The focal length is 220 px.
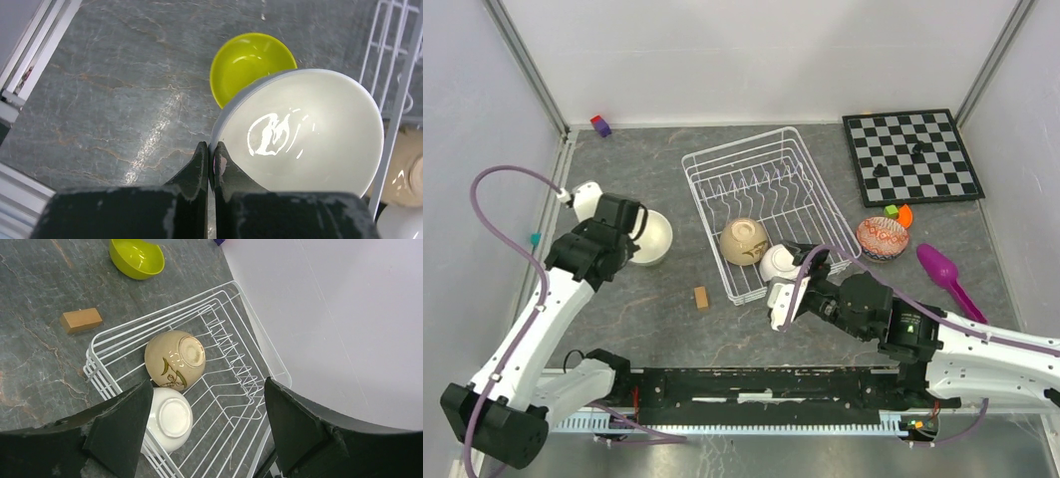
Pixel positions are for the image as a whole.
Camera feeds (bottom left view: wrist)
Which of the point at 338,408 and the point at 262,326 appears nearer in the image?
the point at 338,408

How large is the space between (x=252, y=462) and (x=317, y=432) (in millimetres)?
515

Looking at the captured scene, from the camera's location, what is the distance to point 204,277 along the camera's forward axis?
644 millimetres

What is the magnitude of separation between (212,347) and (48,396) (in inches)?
14.45

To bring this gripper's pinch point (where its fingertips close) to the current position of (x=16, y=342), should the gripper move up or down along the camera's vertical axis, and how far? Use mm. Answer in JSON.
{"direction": "up", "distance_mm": 39}

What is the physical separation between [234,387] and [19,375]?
0.437 m

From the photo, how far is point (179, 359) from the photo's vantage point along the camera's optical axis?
0.356 m

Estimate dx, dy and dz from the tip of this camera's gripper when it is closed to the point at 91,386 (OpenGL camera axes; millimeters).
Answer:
(-181, -25, -181)

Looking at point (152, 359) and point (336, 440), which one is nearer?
point (336, 440)

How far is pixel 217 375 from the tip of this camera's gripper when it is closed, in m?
0.395

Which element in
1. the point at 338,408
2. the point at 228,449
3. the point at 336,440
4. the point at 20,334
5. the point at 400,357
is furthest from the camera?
the point at 338,408

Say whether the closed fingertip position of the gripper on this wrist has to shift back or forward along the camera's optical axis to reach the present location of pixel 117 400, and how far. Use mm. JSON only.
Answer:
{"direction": "back", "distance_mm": 48}

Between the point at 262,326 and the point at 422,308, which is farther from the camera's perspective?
the point at 262,326

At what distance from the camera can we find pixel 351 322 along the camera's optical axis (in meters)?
0.598

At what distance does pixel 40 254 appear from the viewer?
33.8 centimetres

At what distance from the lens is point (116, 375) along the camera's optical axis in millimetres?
363

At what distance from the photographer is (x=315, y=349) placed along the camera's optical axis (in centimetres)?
66.7

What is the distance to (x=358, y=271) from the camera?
1.875 ft

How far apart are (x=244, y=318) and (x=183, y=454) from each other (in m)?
0.491

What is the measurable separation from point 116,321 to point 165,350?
4.67 inches

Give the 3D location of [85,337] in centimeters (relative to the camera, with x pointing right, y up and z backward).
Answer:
(-20.2, 3.5, -34.6)

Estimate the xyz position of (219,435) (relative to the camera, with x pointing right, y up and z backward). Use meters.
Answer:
(0.021, -0.171, -0.482)

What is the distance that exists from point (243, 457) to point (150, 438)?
0.291m

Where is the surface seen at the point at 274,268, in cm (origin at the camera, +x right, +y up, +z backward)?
(21.3, 29.9, -70.8)

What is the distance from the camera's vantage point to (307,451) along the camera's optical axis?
8.3 cm

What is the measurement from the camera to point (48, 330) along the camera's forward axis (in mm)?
312

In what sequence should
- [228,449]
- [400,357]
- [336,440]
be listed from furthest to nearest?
[400,357] → [228,449] → [336,440]
